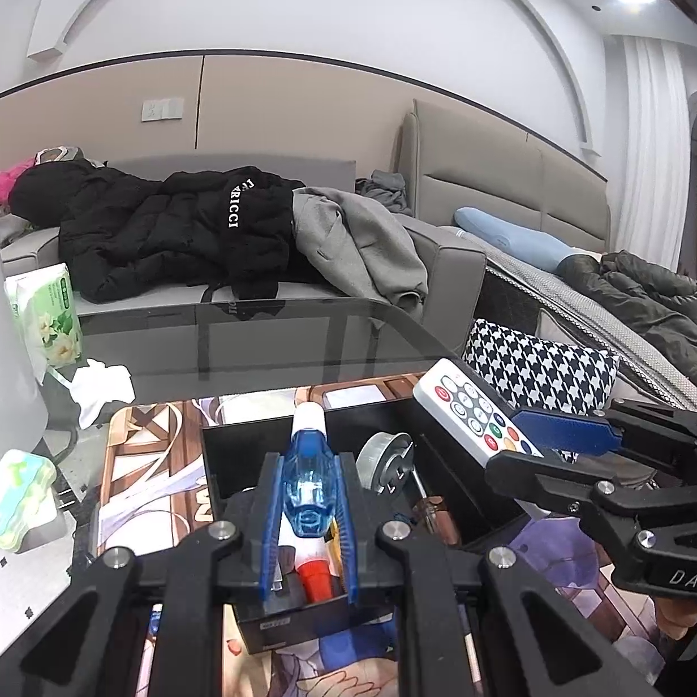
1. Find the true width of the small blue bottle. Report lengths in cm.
Roughly 1.8 centimeters
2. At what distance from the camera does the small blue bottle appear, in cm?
Roughly 10.8 centimeters
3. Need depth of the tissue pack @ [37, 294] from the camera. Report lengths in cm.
Roughly 28.7 centimeters
